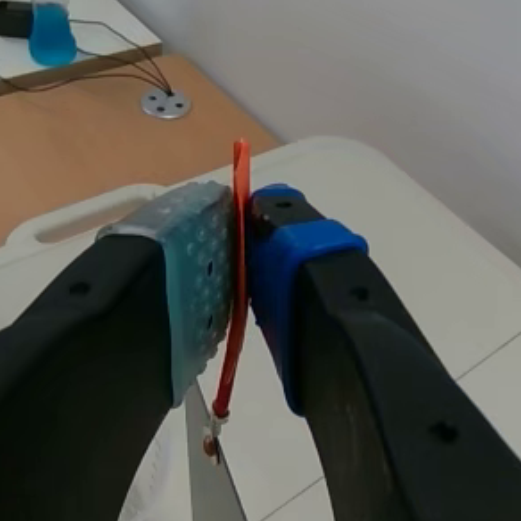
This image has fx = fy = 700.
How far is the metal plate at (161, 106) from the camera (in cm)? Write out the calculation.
Actual size ~ 7.4 cm
Opposite edges: (141, 100), (190, 108)
Size in pixels = sqrt((190 - 141)**2 + (108 - 100)**2) = 50 px
Depth = focal length * actual size / size in pixels = 700 * 7.4 / 50 = 103.6 cm
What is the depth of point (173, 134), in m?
0.99
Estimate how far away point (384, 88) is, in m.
0.85
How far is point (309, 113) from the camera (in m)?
0.97
